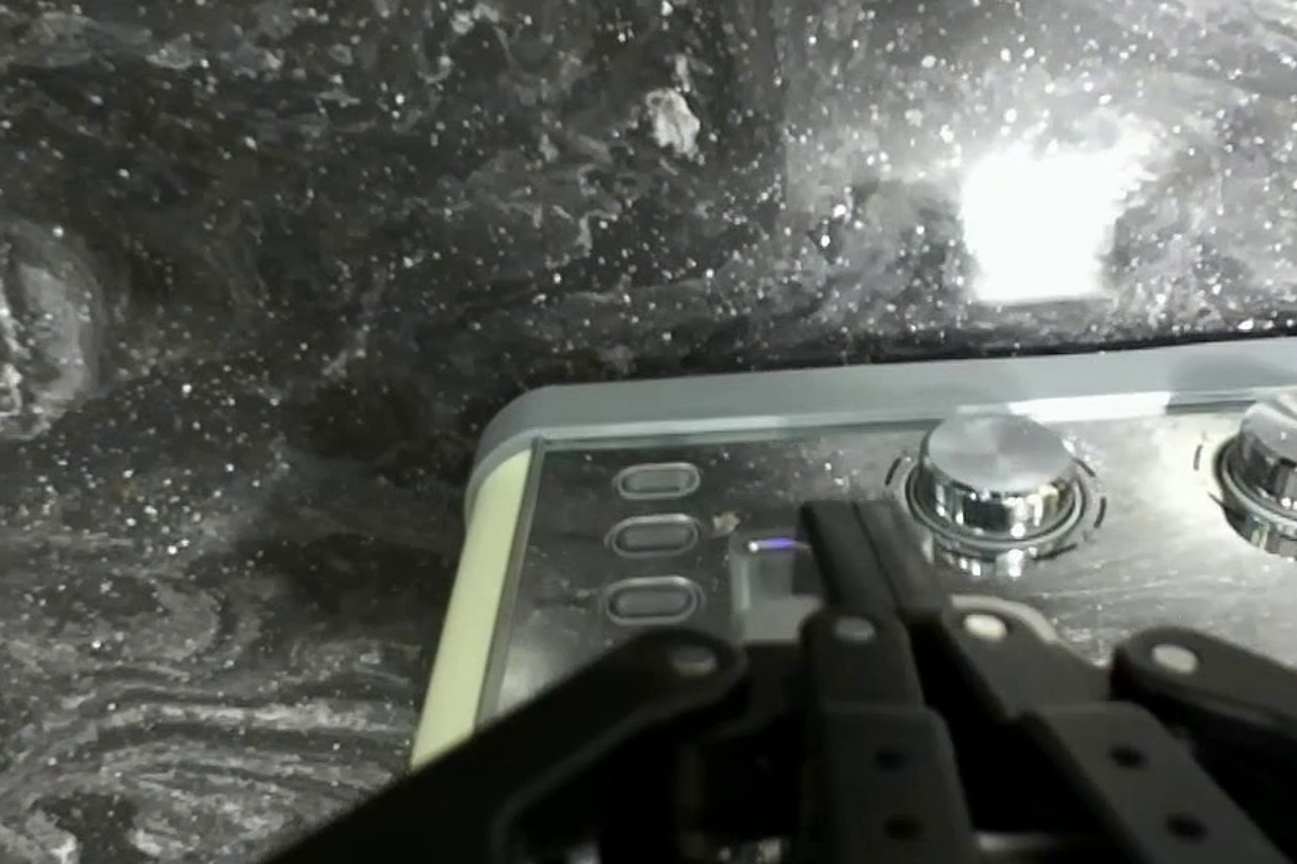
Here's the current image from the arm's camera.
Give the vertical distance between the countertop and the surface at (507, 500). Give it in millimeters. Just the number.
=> 48
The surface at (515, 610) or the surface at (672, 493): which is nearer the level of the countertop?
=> surface at (672, 493)
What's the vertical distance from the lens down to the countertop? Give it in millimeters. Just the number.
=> 227
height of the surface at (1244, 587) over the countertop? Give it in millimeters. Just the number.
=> 70
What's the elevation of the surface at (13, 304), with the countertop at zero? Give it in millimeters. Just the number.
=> 0
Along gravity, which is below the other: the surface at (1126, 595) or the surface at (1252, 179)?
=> surface at (1252, 179)
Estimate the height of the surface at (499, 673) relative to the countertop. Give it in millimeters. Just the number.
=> 94
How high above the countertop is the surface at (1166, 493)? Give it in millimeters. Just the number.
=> 47
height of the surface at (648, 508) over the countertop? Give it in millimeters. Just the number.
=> 53
